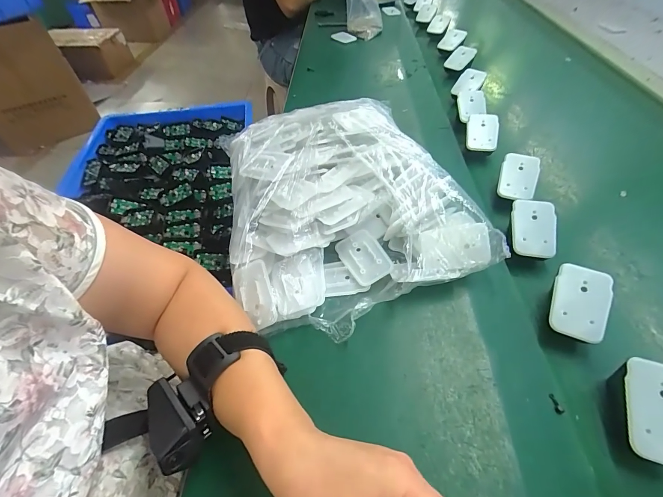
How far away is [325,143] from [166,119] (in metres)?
0.603

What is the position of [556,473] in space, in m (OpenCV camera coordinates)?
(0.161, 0.161, 0.234)

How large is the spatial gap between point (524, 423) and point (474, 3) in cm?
107.1

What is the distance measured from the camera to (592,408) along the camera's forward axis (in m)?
0.268

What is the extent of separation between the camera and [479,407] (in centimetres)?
26.5

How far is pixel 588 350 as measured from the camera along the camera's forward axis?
29.8 cm

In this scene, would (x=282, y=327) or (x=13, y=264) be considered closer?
(x=13, y=264)

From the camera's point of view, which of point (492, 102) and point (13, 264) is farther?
point (492, 102)

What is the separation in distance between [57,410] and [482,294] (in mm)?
351

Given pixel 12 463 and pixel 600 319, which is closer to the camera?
pixel 12 463

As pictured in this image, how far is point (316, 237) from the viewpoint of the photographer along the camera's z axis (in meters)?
0.342

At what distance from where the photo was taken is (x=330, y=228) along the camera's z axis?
0.351 m

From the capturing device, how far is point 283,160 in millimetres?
390

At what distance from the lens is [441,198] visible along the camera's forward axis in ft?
1.124

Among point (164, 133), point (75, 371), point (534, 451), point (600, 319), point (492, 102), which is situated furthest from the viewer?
point (164, 133)

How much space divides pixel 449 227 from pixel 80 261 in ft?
1.009

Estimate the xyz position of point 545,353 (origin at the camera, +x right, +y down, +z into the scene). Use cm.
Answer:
(19.5, 9.6, 29.8)

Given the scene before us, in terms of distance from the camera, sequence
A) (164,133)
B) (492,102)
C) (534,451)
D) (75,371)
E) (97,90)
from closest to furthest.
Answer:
1. (75,371)
2. (534,451)
3. (492,102)
4. (164,133)
5. (97,90)

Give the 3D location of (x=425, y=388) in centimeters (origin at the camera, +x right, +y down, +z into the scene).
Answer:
(8.0, 12.0, 27.8)

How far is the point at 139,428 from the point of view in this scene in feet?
0.963

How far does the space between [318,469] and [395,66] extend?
0.703m

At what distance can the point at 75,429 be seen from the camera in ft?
0.679

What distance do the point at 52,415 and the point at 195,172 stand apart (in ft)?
1.817
